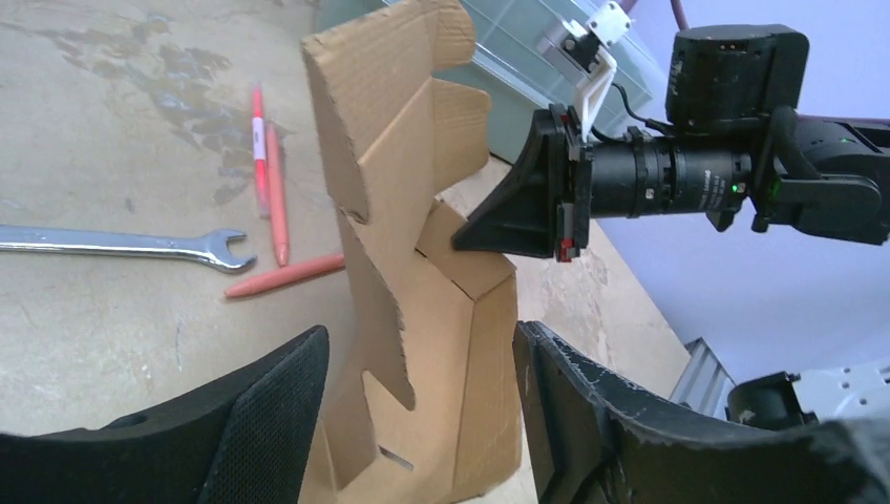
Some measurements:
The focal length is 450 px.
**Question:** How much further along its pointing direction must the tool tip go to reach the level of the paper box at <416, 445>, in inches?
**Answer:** approximately 0.6 in

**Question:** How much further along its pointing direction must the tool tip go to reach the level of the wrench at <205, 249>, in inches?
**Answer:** approximately 4.7 in

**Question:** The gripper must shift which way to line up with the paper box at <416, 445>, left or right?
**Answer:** left

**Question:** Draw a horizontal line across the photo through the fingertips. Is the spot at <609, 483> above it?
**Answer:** no

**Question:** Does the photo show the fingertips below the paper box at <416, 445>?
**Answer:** no

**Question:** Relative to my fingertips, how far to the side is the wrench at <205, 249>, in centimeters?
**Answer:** left by 15.4 cm

